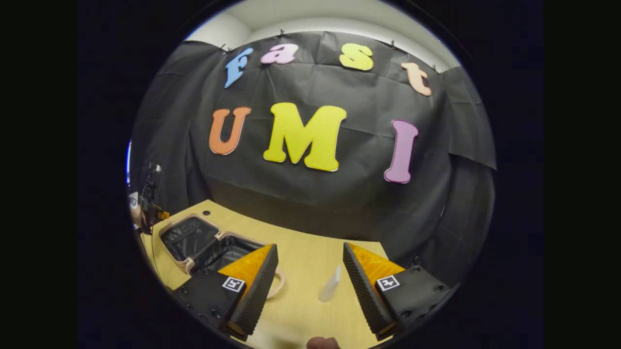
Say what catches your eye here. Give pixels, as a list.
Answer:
- table (301, 261)
- small clear bottle (330, 290)
- suitcase (187, 237)

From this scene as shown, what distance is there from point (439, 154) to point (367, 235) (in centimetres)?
66.5

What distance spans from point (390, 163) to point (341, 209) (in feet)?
1.170

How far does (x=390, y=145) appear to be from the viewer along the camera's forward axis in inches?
25.97

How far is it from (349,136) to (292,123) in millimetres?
290

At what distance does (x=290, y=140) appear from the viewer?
0.759 m

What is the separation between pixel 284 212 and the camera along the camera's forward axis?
85.9 cm

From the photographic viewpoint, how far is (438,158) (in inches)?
25.19

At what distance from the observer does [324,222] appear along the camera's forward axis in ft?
2.736

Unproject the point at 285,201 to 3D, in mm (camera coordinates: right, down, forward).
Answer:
(-120, 72, 840)

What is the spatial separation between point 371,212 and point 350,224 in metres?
0.135

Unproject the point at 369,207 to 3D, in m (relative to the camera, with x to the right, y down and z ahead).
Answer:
(0.318, 0.103, 0.765)

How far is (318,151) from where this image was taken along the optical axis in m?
0.743

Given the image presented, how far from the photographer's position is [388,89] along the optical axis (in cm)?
59.2

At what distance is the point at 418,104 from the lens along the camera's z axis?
22.65 inches
